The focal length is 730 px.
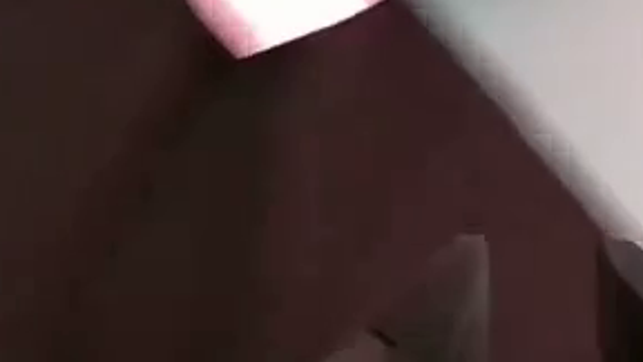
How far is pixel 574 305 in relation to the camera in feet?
0.701

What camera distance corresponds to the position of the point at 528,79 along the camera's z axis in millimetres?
236

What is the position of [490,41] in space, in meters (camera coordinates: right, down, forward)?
(0.057, -0.047, 0.238)

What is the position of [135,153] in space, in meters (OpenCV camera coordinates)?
(-0.044, -0.007, 0.190)

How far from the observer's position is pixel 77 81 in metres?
0.191

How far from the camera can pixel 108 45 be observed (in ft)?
0.644

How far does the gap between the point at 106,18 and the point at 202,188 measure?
0.165ft

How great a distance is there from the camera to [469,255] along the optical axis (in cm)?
9.5

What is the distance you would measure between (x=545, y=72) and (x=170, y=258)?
13.6 cm

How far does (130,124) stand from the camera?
19.2 cm

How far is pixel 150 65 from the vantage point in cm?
19.8

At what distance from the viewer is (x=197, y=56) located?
0.663 ft

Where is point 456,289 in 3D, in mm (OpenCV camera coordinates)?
(16, 13, 84)

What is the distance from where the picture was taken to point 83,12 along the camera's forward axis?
0.646 ft
